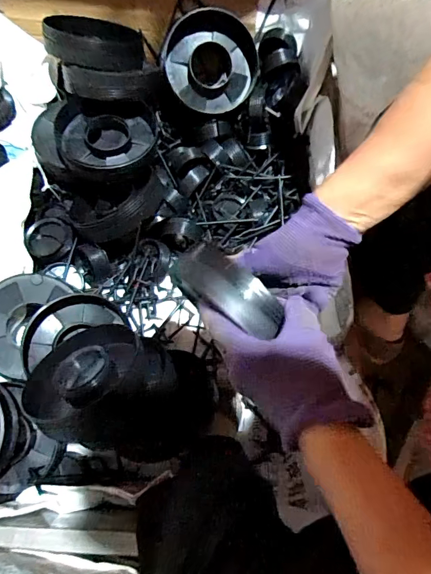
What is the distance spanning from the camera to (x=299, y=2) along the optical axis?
0.69m

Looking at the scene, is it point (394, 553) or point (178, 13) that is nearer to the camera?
point (394, 553)

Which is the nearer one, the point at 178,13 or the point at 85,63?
the point at 85,63

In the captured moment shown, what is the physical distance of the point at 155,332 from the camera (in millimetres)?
642

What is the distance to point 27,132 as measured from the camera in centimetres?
68.3

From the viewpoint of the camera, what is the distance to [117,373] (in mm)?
513

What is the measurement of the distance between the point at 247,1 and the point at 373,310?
1.830 ft

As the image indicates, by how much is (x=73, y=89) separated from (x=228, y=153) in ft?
0.85

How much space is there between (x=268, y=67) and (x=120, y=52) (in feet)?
0.82

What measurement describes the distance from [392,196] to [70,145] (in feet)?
1.66

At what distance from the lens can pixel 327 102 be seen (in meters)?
0.60

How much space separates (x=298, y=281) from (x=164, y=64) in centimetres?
47.9

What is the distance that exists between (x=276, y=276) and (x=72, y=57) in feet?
1.57

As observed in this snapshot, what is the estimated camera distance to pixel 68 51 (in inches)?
23.66

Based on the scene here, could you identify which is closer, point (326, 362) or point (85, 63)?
point (326, 362)

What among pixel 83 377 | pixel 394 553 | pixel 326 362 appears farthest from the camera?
pixel 83 377

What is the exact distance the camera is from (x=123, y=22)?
0.71m

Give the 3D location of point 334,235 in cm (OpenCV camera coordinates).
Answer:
(10.4, -4.5, 36.1)

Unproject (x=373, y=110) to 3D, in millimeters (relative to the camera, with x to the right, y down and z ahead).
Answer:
(206, -230, 538)

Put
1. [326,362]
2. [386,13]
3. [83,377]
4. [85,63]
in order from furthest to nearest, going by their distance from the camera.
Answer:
[85,63]
[83,377]
[386,13]
[326,362]

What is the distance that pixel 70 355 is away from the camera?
527 millimetres

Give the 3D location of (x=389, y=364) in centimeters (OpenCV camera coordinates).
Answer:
(29.5, 13.2, 69.9)

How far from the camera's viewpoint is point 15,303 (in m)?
0.57
